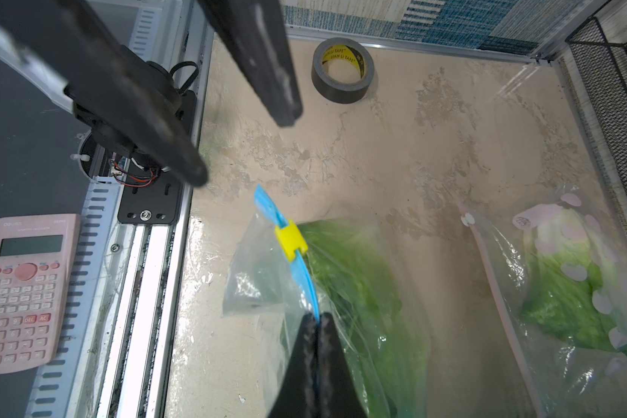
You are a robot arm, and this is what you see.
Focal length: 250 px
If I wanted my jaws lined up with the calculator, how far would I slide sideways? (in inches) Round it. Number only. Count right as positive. -13
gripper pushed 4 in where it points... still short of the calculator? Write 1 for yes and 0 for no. 1
